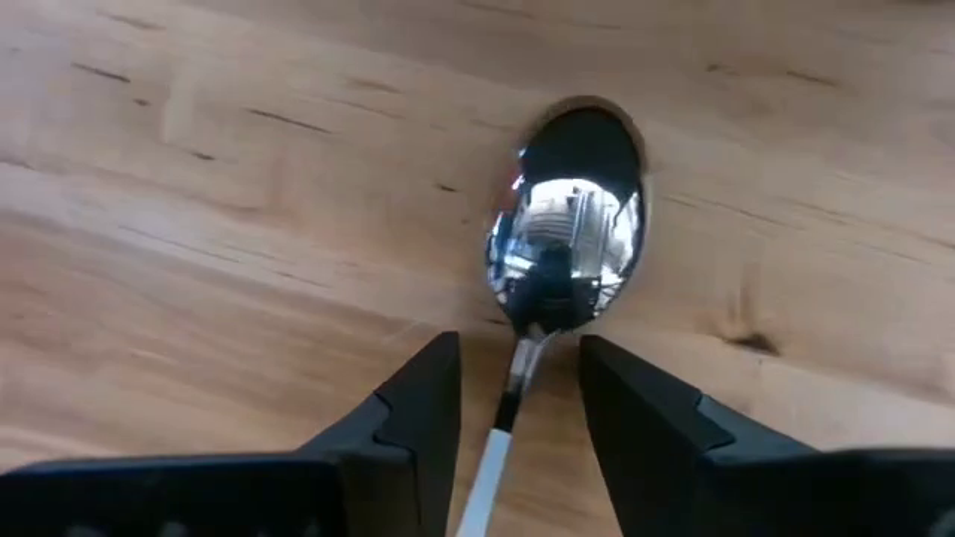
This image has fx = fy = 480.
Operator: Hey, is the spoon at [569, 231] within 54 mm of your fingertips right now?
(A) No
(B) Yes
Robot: B
